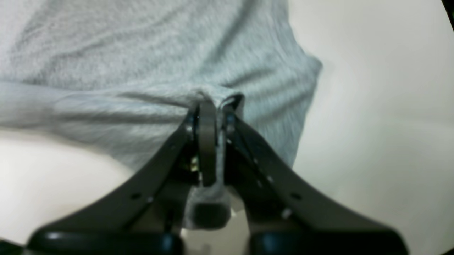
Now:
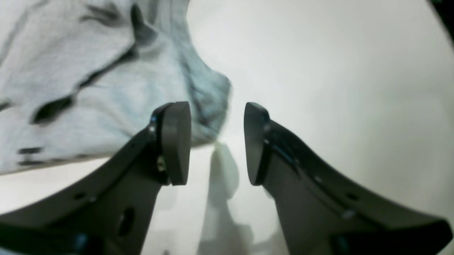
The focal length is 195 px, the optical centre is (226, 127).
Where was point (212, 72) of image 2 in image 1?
[307, 55]
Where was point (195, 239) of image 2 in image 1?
hidden
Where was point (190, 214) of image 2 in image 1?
hidden
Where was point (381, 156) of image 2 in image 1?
[417, 159]
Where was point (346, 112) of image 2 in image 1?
[400, 121]
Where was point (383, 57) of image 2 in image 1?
[434, 89]
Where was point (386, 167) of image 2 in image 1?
[418, 168]
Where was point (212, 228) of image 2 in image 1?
hidden
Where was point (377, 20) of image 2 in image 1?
[436, 59]
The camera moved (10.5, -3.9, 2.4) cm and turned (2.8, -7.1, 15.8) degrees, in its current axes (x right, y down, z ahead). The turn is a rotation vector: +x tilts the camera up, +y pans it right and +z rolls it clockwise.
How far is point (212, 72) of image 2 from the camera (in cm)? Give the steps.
Same point in image 1: (307, 55)
Lens distortion: small
Without the rotation = (307, 55) rotated by (-2.8, 7.1, -15.8) degrees = (312, 39)
Shift in x = 312 − 212 = 100 px
Pixels from centre = 312 − 226 = 86 px
Depth = (focal length × move right − pixels from centre × move ahead) ÷ shift = (195 × 10.5 − 86 × 2.4) ÷ 100 = (2047.5 − 206.4) ÷ 100 = 1841.1 ÷ 100 = 18.4 cm
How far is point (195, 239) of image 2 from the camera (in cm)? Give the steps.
Same point in image 1: hidden, so can't triangulate
Estimated depth ≈ 16.1 cm
